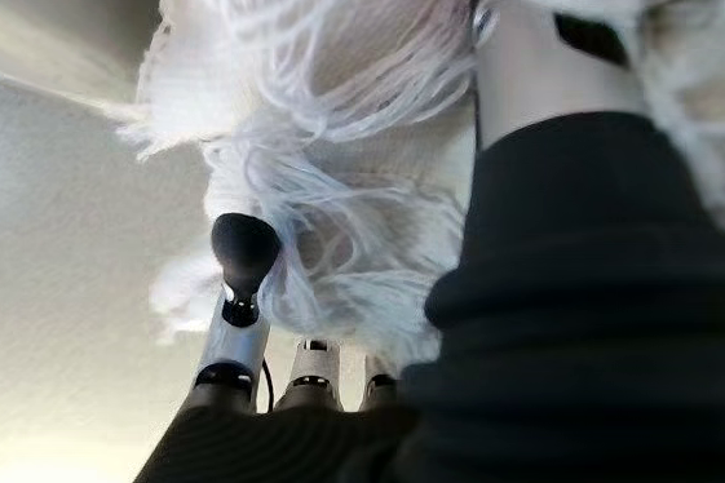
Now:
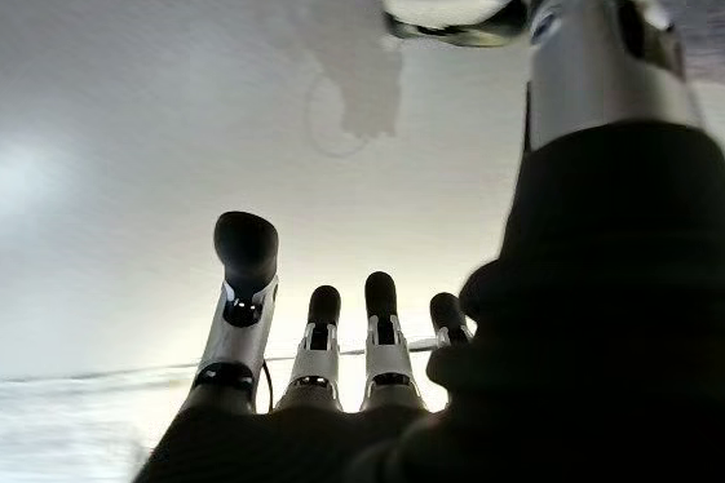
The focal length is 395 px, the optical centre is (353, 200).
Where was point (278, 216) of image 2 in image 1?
[15, 332]
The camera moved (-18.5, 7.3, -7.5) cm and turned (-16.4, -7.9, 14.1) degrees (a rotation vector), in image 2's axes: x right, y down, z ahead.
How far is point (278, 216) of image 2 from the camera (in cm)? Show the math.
In image 1: (15, 332)
Lens distortion: small
Corrected for the turn = (15, 332) rotated by (16.4, 7.9, -14.1) degrees = (140, 268)
Parallax in x = 140 - 278 = -138 px
Pixels from centre = 140 - 353 = -213 px
Depth = (focal length × move right - pixels from centre × move ahead) / parallax = (395 × (-18.5) - (-213) × (-7.5)) / (-138) = (-7307.5 - 1597.5) / (-138) = -8905 / (-138) = 64.5 cm
